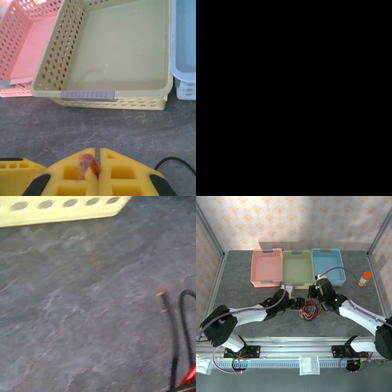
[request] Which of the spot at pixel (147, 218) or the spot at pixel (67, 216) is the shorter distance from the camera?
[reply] the spot at pixel (67, 216)
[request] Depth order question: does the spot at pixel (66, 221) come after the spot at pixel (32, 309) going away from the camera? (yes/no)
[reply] yes
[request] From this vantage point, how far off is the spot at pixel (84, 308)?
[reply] 21.2 cm
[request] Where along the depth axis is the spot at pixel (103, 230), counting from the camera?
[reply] 24.2 cm
